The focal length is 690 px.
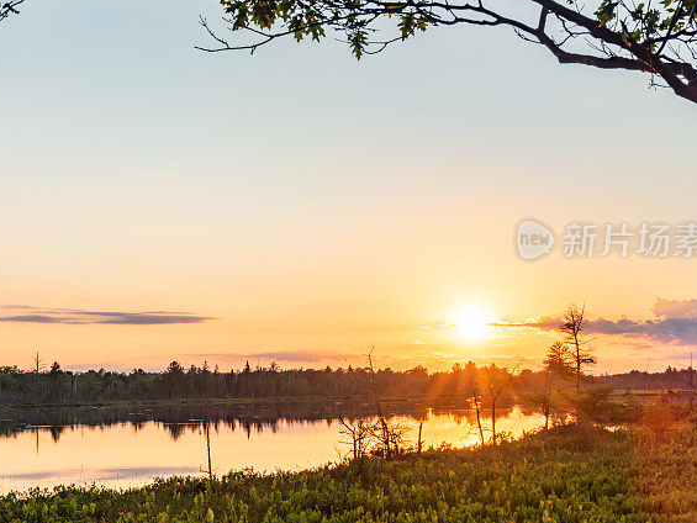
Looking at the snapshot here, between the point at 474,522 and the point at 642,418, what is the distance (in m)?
43.9

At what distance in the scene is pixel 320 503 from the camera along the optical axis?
55.7ft

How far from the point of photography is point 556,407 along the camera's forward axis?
67.7 metres

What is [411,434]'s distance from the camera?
6600cm

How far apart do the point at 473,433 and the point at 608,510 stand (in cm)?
5502

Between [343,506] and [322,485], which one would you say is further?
[322,485]

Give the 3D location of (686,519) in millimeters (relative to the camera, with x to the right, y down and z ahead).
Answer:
(6263, 4804, 13531)

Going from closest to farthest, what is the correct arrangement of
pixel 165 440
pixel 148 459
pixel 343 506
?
pixel 343 506 < pixel 148 459 < pixel 165 440

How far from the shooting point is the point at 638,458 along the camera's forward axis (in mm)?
24537

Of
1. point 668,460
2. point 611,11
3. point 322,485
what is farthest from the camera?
point 668,460

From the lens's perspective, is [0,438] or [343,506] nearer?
[343,506]

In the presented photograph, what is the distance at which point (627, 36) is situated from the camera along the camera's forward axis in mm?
6194

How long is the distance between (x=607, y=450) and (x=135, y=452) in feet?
138

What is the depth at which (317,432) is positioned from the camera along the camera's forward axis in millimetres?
76162

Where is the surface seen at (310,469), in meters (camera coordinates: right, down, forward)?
(-1.56, 8.25, 27.67)

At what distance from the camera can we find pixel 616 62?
6.66m

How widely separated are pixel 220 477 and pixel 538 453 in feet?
44.4

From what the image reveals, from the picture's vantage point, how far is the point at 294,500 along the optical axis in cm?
1743

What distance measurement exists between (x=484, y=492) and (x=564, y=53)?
41.9ft

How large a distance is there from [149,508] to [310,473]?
6487 mm

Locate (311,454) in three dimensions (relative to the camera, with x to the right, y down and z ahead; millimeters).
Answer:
(-2855, 14500, 52306)

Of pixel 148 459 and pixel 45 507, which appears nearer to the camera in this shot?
pixel 45 507

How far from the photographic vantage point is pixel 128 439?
70066 mm
